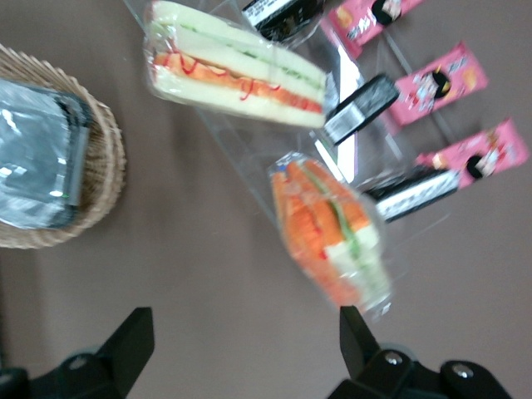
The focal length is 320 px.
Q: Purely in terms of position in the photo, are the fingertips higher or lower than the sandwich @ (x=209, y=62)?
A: lower
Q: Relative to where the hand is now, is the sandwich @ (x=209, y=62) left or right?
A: left
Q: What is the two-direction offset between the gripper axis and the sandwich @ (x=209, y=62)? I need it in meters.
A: left 0.027 m, up 0.130 m
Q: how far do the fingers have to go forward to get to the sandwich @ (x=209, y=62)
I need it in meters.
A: 0.055 m
